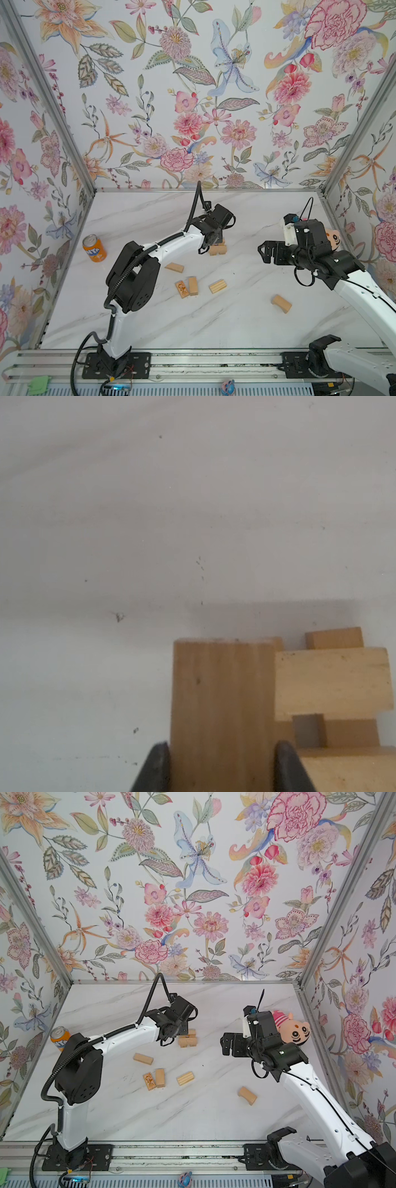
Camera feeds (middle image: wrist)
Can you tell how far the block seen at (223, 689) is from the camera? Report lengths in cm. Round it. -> The block seen at (223, 689) sits about 9cm away.
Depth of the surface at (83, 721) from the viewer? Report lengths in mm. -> Somewhere near 198mm.
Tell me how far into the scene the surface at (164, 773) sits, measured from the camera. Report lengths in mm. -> It's about 84mm away.
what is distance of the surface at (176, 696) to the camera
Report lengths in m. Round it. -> 0.09m or so.
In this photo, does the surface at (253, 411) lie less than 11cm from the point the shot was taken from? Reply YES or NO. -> NO.
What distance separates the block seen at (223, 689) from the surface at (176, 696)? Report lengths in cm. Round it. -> 1cm or so.
